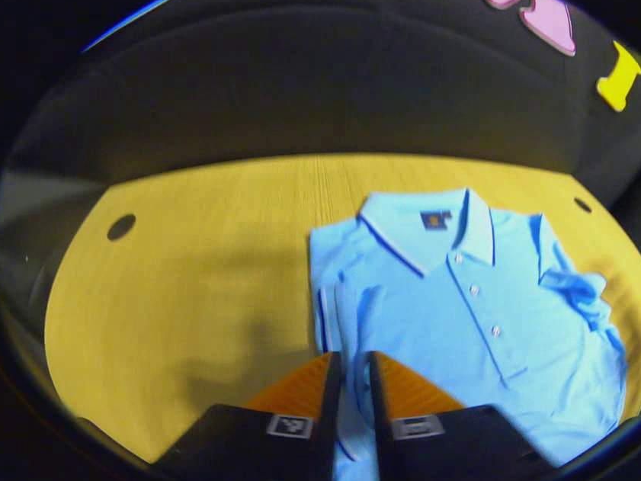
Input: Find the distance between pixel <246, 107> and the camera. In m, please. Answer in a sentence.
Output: The camera is separated from pixel <246, 107> by 0.25 m.
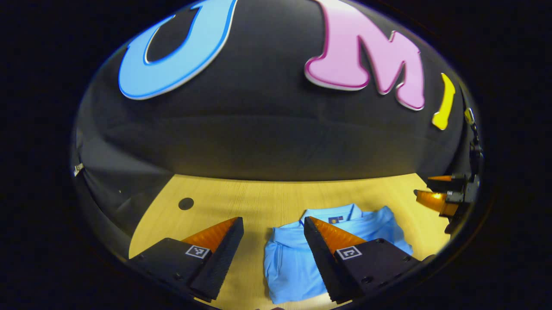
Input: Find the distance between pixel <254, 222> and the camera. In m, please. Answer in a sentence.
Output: The camera is separated from pixel <254, 222> by 0.31 m.
